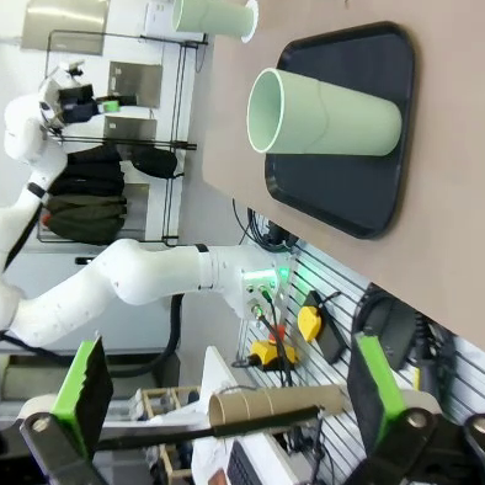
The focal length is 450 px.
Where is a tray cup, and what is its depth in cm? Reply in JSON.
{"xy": [320, 117], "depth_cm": 42.4}
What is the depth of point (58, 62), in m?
3.989
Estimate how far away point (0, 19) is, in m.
3.755
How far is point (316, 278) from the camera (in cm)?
90.2
